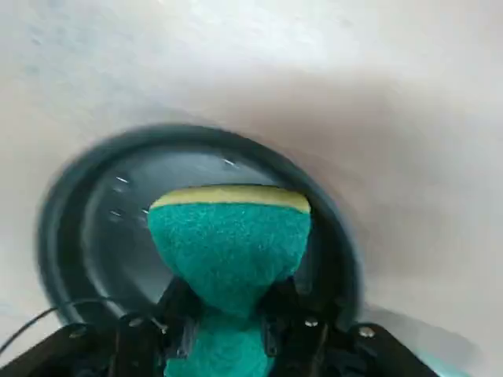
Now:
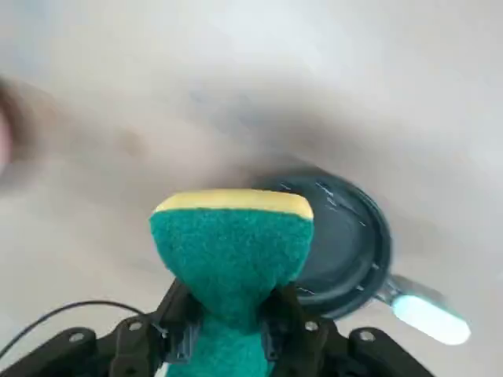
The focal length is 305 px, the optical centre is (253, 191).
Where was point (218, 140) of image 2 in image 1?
[45, 97]
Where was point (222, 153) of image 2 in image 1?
[57, 120]
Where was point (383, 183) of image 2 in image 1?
[337, 148]
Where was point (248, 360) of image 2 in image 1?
moved
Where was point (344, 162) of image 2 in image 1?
[259, 114]
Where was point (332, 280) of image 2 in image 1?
hidden
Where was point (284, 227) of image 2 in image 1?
moved
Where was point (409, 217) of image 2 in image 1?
[397, 211]
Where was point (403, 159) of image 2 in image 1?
[369, 98]
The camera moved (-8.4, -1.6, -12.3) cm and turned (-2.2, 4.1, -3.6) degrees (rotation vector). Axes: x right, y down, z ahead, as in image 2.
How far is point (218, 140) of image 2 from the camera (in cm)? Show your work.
In image 1: (45, 97)
Lens distortion: small
Without the rotation = (45, 97) rotated by (2.2, -4.1, 3.6) degrees = (15, 64)
Parallax in x = 15 − 218 = -203 px
Pixels from centre = 15 − 253 = -238 px
Depth = (focal length × move right − pixels from centre × move ahead) / parallax = (305 × (-8.4) − (-238) × (-12.3)) / (-203) = (-2562 − 2927.4) / (-203) = -5489.4 / (-203) = 27.0 cm
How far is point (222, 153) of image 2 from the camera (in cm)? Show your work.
In image 1: (57, 120)
Lens distortion: small
Without the rotation = (57, 120) rotated by (2.2, -4.1, 3.6) degrees = (28, 90)
Parallax in x = 28 − 222 = -194 px
Pixels from centre = 28 − 253 = -225 px
Depth = (focal length × move right − pixels from centre × move ahead) / parallax = (305 × (-8.4) − (-225) × (-12.3)) / (-194) = (-2562 − 2767.5) / (-194) = -5329.5 / (-194) = 27.5 cm
